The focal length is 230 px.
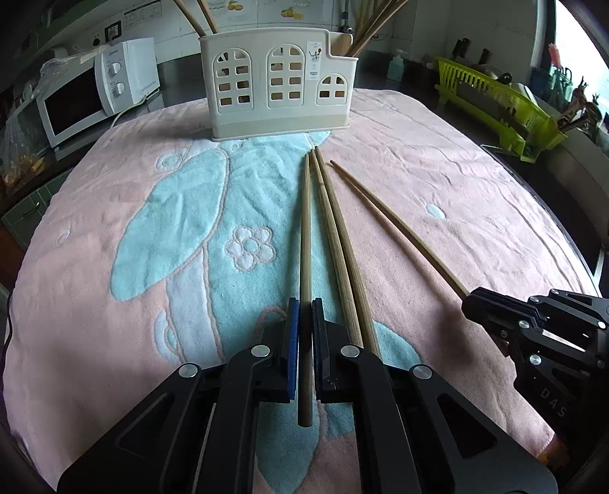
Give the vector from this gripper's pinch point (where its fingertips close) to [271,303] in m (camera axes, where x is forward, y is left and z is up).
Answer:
(0.009, 0.021, 0.000)

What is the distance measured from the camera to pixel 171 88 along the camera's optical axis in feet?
2.12

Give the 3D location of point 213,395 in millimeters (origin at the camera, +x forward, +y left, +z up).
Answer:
(64, 32, -51)

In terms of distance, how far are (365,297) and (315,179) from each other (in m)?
0.12

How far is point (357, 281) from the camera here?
5.73 inches

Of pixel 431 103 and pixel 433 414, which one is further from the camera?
pixel 431 103

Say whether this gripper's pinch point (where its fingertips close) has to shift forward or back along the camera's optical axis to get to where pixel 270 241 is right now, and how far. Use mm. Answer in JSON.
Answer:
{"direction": "forward", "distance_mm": 39}

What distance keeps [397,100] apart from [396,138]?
0.867ft

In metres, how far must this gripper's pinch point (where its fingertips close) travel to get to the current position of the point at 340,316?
0.02

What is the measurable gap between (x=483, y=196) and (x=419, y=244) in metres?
0.16

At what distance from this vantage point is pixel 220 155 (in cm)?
24.0

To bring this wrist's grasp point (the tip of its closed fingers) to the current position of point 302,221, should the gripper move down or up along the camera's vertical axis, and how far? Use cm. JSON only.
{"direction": "up", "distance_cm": 5.3}

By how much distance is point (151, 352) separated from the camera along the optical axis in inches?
4.28

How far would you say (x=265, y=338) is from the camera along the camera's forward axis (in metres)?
0.09

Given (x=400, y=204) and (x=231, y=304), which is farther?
(x=400, y=204)

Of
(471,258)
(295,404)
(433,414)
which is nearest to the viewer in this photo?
(433,414)

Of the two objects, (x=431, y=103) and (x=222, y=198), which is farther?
(x=431, y=103)

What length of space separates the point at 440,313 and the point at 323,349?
0.10 meters

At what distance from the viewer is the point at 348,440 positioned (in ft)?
0.29

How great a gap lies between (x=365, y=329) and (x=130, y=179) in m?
0.29

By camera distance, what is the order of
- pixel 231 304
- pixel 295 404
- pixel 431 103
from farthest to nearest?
pixel 431 103 → pixel 231 304 → pixel 295 404

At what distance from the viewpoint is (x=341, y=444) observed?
8.7cm

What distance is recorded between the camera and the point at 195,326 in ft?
0.41

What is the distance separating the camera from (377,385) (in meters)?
0.06

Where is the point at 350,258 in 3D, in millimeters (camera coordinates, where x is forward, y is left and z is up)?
(156, -30, -9)

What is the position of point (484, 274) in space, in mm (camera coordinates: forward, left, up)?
(156, -150, -25)

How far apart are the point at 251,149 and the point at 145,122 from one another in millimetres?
316
